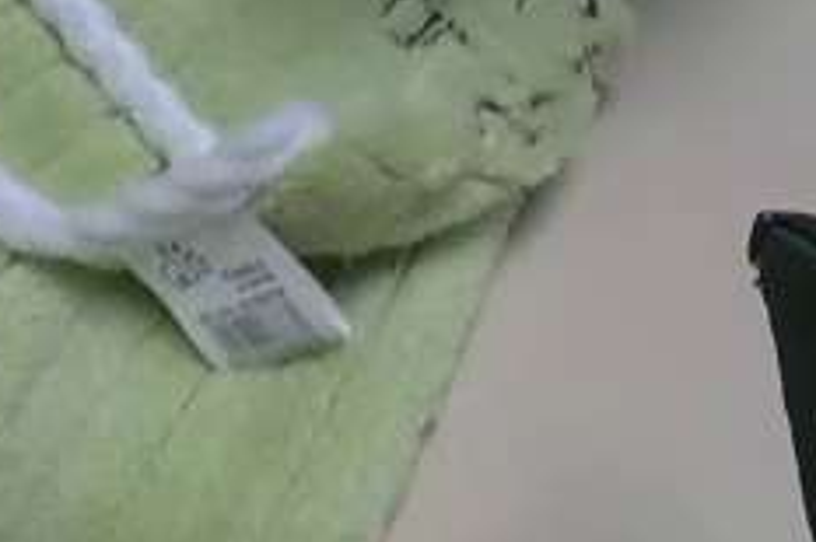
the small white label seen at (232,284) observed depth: 22.2 centimeters
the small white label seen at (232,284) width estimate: 2.7 centimeters
